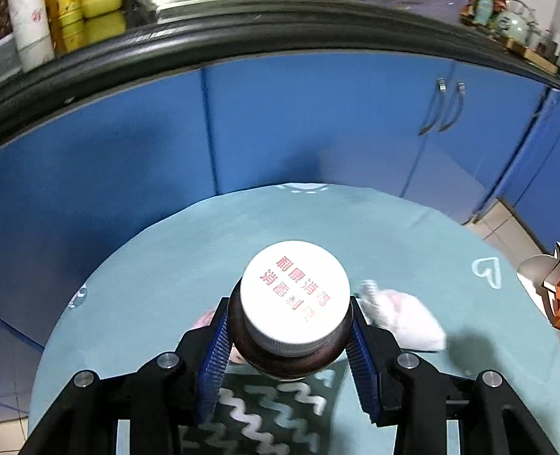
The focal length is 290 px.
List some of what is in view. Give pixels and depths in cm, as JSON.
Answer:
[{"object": "brown bottle", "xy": [295, 293], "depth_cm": 8.8}]

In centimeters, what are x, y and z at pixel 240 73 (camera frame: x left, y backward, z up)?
(3.5, -23.1, 13.7)

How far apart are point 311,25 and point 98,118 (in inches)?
7.98

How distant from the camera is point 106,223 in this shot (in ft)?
0.879

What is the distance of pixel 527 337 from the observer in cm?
21.2

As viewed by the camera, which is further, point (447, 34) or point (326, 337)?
point (447, 34)

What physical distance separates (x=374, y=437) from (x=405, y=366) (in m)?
0.155

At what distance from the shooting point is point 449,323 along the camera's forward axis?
0.745 feet

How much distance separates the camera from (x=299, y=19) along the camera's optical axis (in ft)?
0.718

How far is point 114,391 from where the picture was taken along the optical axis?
6.6 centimetres

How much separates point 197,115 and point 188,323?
17.9cm

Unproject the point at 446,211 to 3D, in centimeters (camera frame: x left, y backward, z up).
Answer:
(-53.1, -82.2, 5.6)

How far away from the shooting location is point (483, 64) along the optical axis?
1.198 ft

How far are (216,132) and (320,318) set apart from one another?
0.229m

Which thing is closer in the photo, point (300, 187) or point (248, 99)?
point (248, 99)

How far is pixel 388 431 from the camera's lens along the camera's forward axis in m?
0.169

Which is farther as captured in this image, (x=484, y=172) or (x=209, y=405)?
(x=484, y=172)

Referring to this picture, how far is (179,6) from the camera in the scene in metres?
0.212
